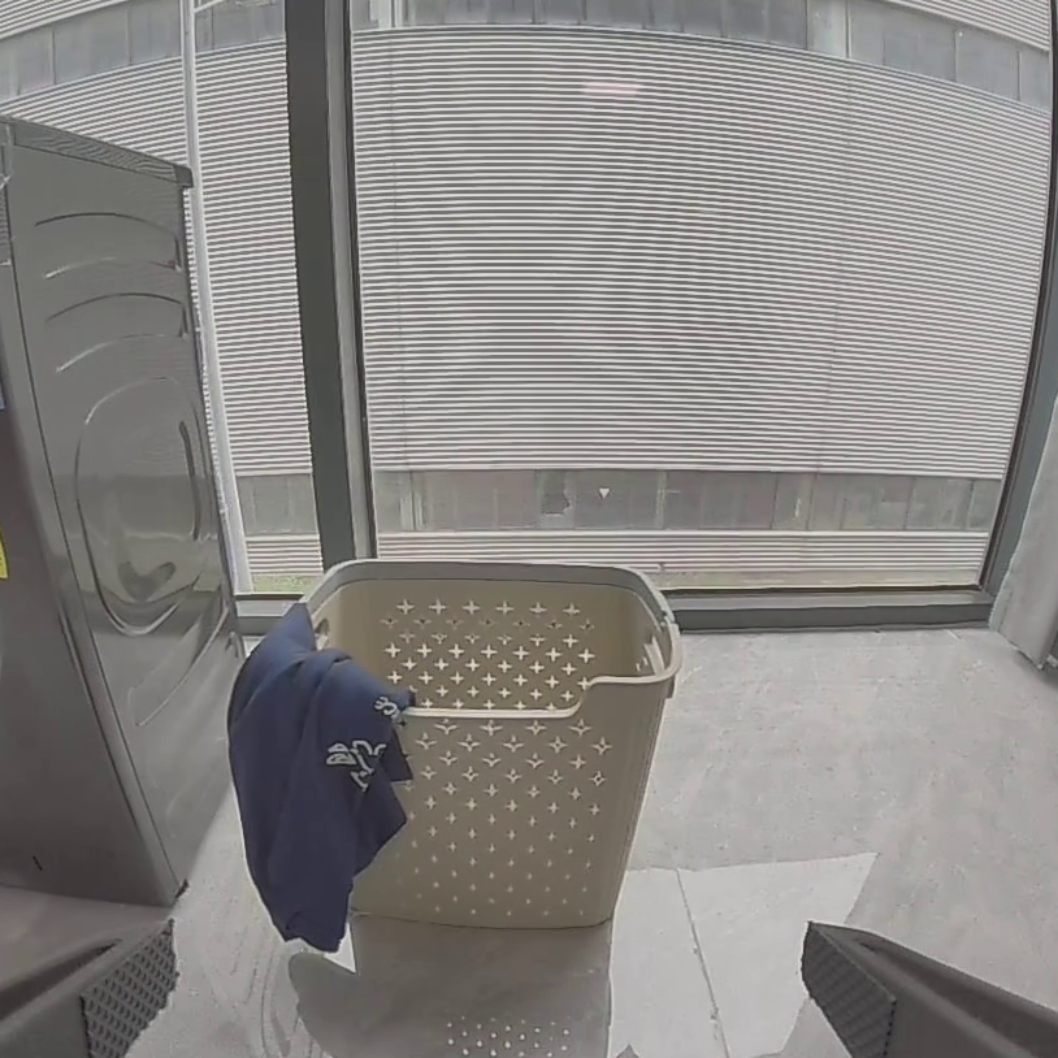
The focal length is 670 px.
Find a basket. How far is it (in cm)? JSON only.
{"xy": [511, 742], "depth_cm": 59.4}
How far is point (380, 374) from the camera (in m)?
1.21
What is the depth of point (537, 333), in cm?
117.8
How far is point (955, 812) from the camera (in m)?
0.83
